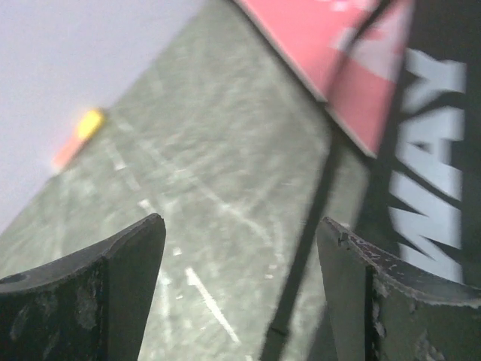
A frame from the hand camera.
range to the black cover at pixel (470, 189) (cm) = 17
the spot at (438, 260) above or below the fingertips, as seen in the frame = below
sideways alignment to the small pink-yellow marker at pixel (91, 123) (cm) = left by 23
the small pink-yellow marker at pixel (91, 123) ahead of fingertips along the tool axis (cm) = 28
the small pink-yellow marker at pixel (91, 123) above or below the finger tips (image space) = above
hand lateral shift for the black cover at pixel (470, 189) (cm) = right by 12
